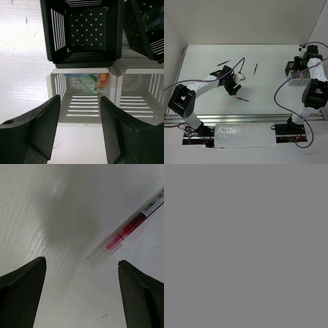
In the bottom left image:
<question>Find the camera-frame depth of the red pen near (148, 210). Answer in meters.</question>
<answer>about 0.180 meters</answer>
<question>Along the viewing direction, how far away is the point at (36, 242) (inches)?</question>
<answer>about 7.6 inches</answer>
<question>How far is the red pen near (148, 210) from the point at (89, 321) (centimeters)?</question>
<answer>about 16.1 centimeters</answer>
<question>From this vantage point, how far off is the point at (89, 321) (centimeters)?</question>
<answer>about 23.4 centimeters</answer>
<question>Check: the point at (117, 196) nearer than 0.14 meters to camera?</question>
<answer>no</answer>
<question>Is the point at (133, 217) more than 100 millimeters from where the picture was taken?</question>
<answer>yes</answer>
